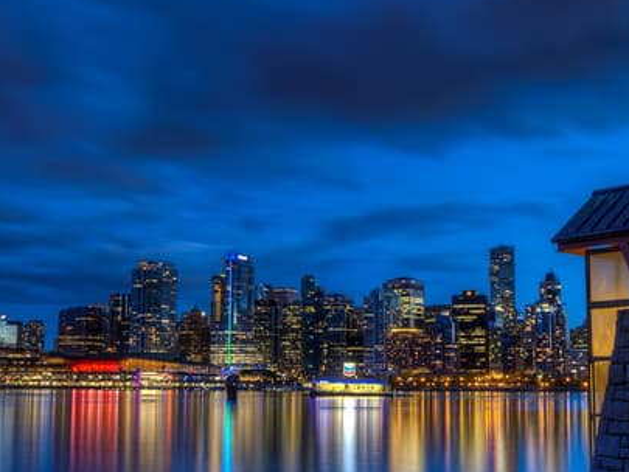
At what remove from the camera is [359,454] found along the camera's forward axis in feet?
205

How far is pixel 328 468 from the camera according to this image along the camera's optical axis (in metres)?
52.7

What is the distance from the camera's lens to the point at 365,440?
76.4 m

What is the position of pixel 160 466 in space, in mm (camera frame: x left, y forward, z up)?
(10132, 53060, -15305)

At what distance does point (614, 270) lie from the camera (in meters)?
14.8

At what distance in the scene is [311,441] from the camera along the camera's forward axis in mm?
75105

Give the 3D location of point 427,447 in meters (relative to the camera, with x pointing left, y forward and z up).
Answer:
(-9.69, 67.38, -18.14)

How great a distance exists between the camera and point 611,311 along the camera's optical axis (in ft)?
48.1

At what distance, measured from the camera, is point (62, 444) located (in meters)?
67.3

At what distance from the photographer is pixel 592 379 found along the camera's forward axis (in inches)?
599

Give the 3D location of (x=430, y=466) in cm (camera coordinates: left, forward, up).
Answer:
(-785, 5308, -1556)

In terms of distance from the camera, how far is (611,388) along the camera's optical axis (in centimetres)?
1315
